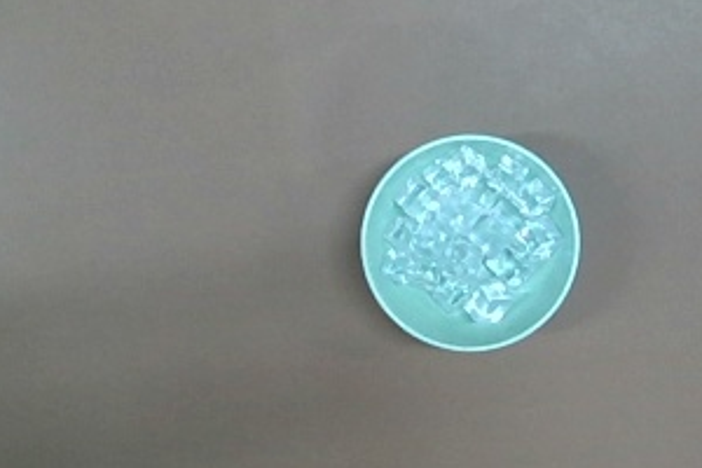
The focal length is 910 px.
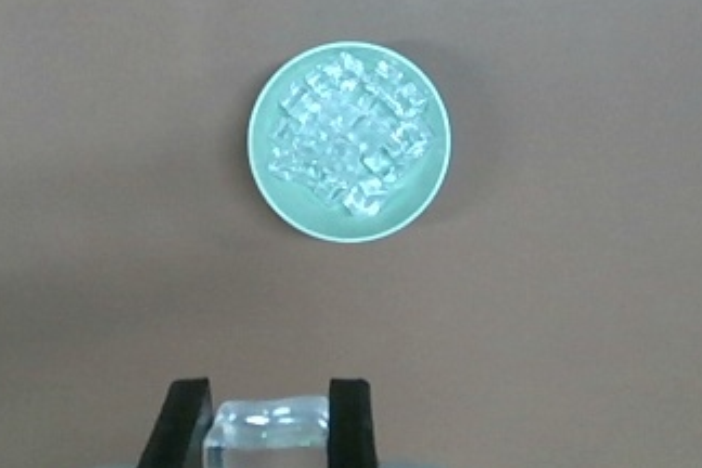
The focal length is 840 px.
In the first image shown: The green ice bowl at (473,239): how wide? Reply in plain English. About 13.5cm across.
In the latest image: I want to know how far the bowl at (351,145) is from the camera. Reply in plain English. 58.2cm, roughly.
